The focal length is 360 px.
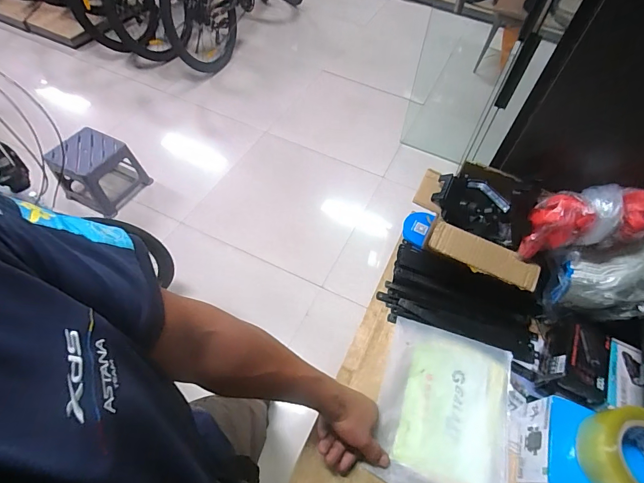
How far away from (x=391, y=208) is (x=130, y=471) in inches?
69.67

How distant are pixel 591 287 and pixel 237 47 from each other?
2542 mm

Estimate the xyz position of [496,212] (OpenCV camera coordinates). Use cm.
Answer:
(30.9, -5.1, 60.5)

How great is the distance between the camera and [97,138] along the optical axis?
165.3 centimetres

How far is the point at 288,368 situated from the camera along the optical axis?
0.451m

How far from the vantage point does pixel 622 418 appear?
451mm

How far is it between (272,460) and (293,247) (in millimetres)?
871

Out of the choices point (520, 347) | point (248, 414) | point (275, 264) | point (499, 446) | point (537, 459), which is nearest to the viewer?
point (537, 459)

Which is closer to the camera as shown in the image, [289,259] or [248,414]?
[248,414]

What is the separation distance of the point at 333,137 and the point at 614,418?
6.085 ft

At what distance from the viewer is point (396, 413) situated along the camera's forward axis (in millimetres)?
583

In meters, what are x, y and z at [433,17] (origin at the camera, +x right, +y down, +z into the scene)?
(0.795, -1.589, 2.416)

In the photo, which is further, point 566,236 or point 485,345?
point 485,345

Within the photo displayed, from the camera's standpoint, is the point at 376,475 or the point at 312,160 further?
the point at 312,160

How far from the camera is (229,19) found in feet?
7.377

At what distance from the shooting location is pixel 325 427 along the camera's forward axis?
53.9 centimetres

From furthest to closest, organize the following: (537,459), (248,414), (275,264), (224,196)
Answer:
(224,196), (275,264), (248,414), (537,459)

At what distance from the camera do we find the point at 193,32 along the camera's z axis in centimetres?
223.3

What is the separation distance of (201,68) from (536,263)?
2.307 metres

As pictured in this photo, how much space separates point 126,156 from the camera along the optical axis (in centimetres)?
166.0

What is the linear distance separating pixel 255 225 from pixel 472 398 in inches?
54.50

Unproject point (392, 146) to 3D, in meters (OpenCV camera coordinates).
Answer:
(0.413, -0.547, 2.011)

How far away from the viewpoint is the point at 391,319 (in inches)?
26.25
